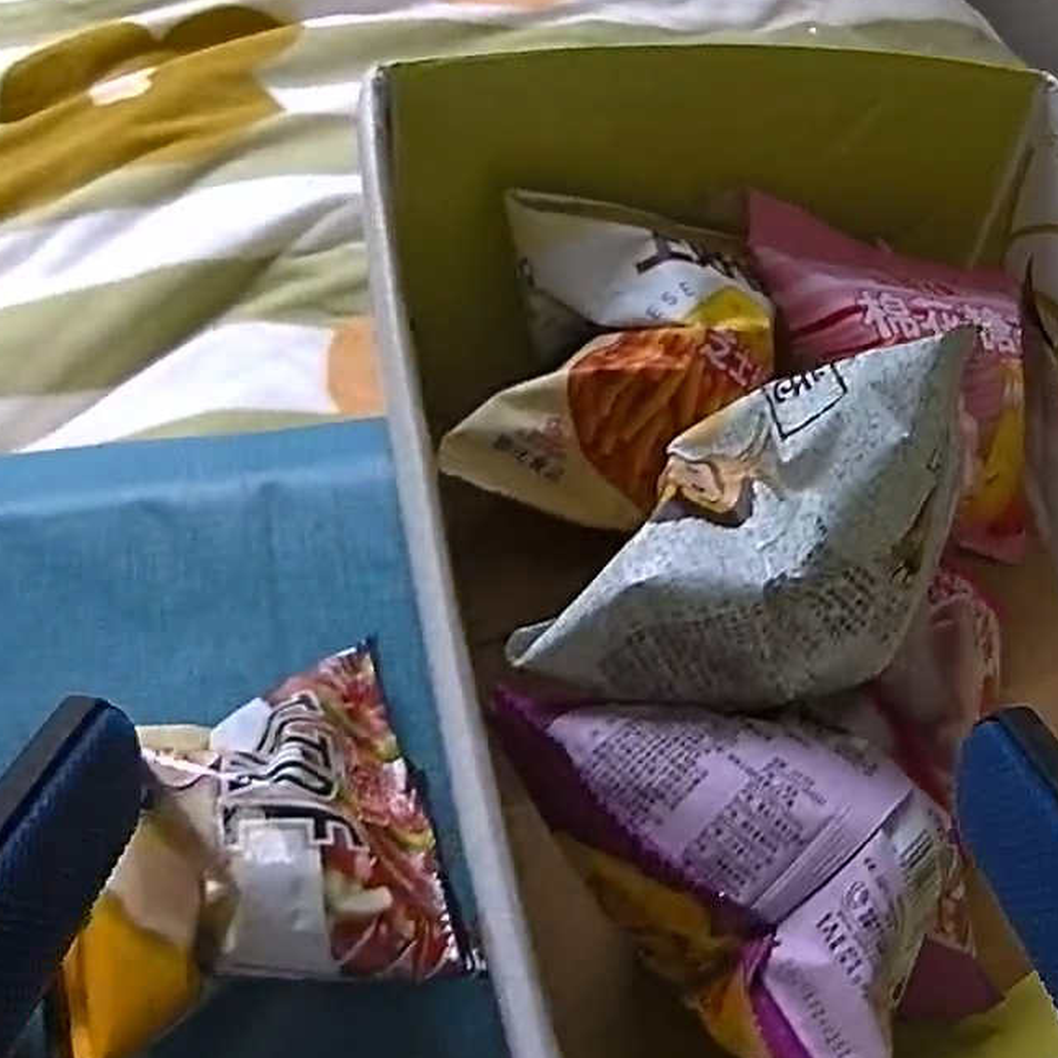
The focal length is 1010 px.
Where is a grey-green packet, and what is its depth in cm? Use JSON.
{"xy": [768, 559], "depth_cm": 20.7}
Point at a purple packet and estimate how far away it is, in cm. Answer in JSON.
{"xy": [768, 870], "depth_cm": 18.8}
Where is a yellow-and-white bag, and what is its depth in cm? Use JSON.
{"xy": [637, 346], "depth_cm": 27.6}
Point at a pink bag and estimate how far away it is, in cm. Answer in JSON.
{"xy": [883, 297], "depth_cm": 30.3}
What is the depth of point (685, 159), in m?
0.305
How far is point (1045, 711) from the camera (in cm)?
30.5
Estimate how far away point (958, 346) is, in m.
0.212
